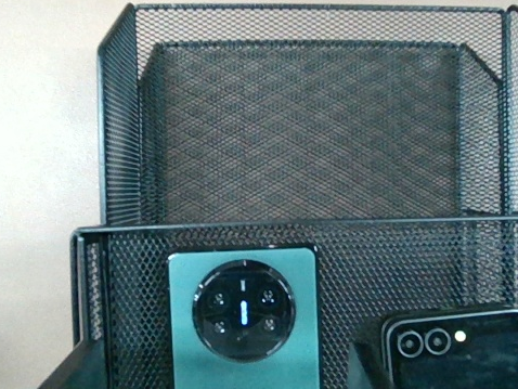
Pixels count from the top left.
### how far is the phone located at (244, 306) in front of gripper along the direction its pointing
36 millimeters.

